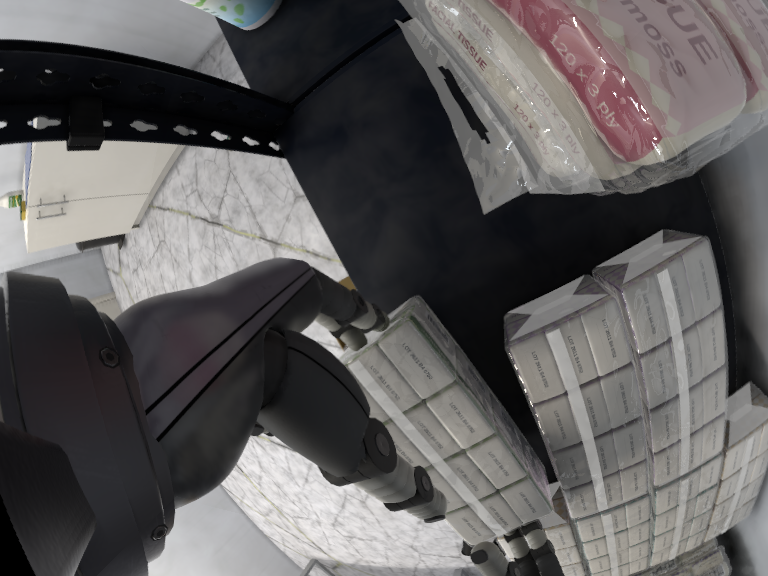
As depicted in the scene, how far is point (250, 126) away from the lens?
0.251 m

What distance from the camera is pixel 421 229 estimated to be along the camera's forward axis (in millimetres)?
254

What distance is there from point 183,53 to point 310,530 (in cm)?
299.0

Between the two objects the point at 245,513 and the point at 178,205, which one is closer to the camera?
the point at 178,205

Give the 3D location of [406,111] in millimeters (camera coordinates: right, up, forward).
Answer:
(19, 150, 232)

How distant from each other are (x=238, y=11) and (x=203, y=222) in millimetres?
1265

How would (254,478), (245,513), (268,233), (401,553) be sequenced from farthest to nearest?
(245,513) > (254,478) > (401,553) > (268,233)

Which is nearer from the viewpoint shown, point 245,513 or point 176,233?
point 176,233

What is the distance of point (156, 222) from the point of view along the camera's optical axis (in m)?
1.430

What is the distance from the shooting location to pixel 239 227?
1.186 meters

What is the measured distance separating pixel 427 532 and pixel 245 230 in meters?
1.742

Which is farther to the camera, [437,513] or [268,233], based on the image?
[268,233]

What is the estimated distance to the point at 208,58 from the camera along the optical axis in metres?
1.057

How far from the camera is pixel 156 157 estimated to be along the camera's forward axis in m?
1.091

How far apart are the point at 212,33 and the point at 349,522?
2.757 m

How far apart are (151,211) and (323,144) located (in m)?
1.801

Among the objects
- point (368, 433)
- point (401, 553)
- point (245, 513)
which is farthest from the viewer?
point (245, 513)

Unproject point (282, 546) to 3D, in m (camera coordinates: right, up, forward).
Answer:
(-0.912, -2.324, 1.969)

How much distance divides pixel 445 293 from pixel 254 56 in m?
0.344

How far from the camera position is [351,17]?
221 millimetres

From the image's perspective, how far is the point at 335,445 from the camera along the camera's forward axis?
7.7 centimetres

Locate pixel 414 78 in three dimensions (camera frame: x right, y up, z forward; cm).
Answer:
(2.6, 18.0, 22.2)

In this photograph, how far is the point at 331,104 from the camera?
253 millimetres
